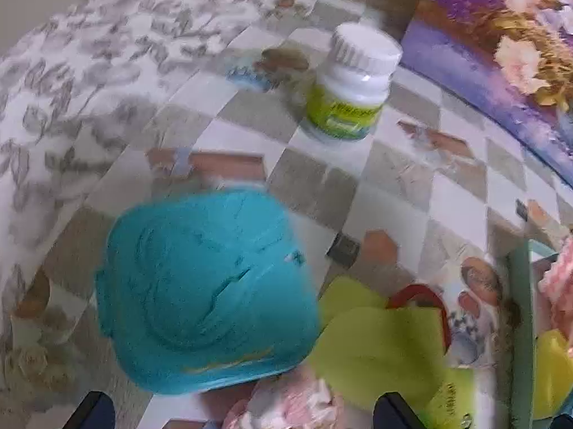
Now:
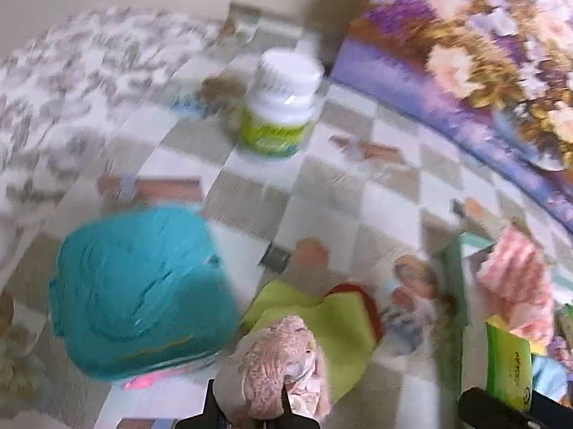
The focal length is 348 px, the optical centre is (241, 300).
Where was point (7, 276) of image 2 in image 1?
[43, 253]
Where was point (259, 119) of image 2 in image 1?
[332, 96]
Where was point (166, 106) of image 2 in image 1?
[223, 76]
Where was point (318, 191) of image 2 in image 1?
[387, 179]
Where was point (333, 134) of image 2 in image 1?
[400, 119]
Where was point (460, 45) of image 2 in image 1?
[528, 39]
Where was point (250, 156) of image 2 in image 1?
[316, 136]
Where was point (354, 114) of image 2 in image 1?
[420, 99]
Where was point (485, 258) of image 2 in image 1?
[548, 267]
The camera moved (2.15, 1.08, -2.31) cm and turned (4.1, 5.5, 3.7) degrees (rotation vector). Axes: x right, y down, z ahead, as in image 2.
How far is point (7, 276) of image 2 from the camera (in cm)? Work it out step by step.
Same point in image 1: (43, 253)
Lens distortion: too large to triangulate
Estimated depth ≈ 23.0 cm
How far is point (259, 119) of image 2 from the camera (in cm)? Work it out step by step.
Same point in image 1: (332, 96)
Lens distortion: too large to triangulate
Estimated depth ≈ 25.8 cm
